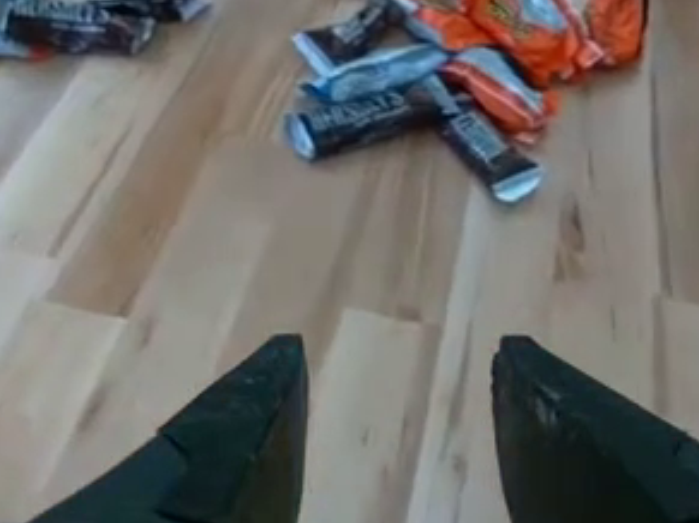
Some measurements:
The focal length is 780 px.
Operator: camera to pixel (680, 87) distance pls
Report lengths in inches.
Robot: 17.2 inches
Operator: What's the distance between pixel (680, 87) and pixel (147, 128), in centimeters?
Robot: 29.6 centimeters
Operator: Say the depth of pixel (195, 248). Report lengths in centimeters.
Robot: 35.7 centimeters
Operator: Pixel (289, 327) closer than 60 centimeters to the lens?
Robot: yes
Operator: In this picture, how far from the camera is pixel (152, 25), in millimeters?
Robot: 446 millimeters
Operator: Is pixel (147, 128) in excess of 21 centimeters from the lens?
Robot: yes
